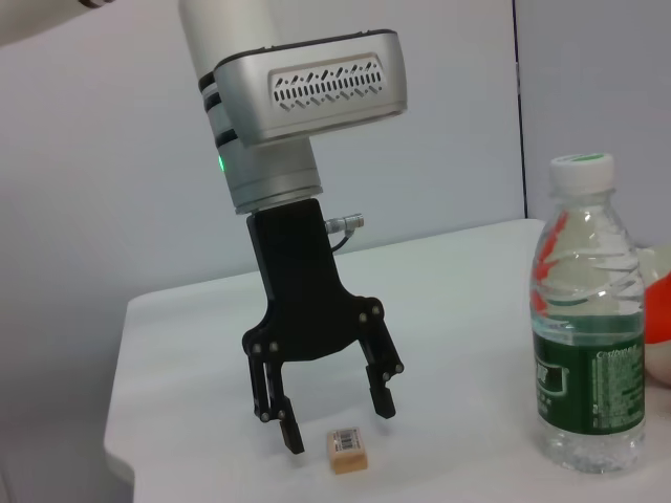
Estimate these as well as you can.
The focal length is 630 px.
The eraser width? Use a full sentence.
The width across the eraser works out to 0.022 metres.
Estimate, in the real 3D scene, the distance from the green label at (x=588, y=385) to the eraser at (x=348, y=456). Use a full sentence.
The Euclidean distance from the green label at (x=588, y=385) to the eraser at (x=348, y=456) measures 0.149 metres.
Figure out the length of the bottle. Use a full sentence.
Taking its longest dimension, the bottle measures about 0.181 metres.
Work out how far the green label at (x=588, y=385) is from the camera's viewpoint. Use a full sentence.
The green label at (x=588, y=385) sits 0.355 metres from the camera.
